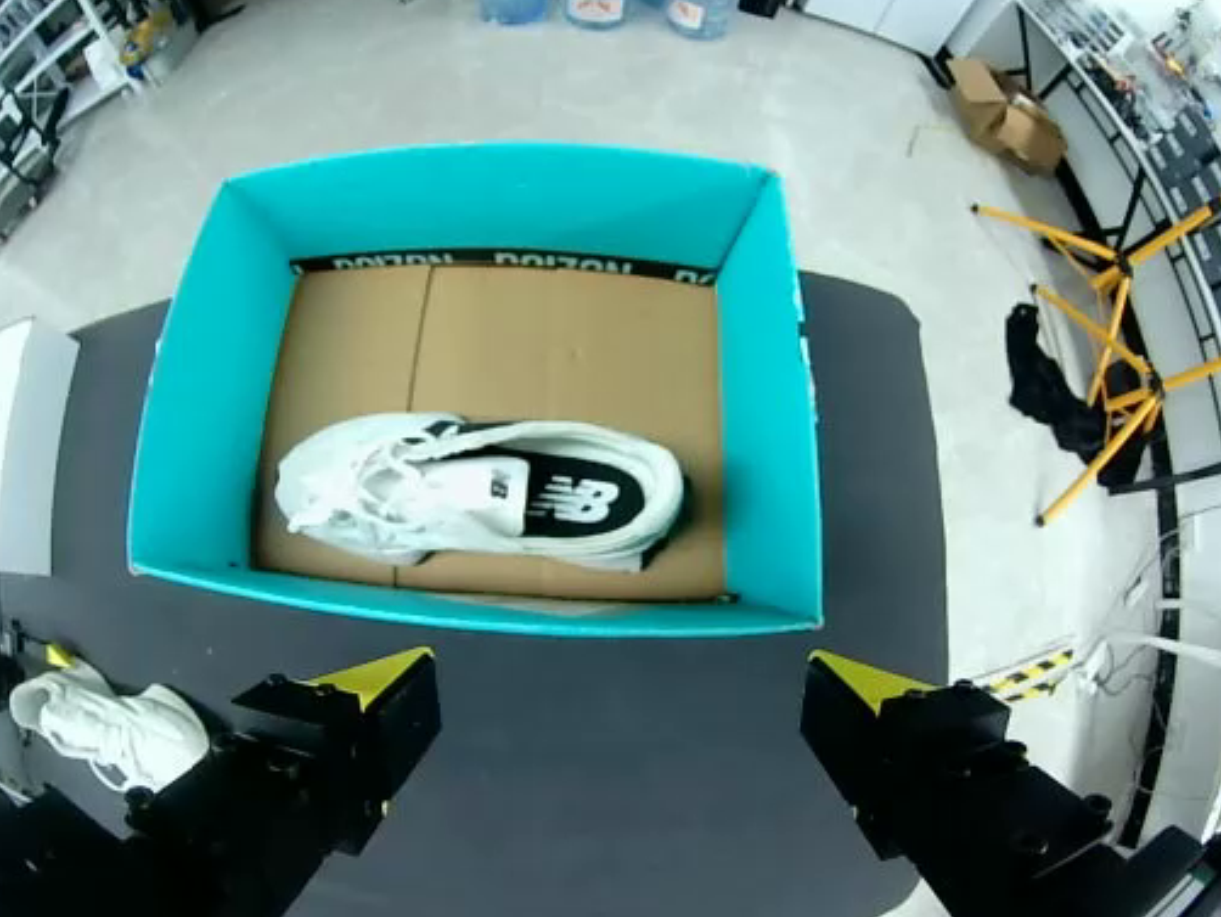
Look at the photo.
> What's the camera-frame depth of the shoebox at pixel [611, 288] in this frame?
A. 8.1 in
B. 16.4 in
B
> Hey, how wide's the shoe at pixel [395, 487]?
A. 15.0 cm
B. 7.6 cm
B
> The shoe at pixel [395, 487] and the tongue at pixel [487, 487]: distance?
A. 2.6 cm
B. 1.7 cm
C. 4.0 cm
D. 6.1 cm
D
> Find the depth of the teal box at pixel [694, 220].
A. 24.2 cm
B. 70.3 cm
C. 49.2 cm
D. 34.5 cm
D
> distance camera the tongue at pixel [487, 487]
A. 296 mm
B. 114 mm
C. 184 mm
A
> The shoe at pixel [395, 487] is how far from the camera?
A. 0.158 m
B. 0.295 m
B
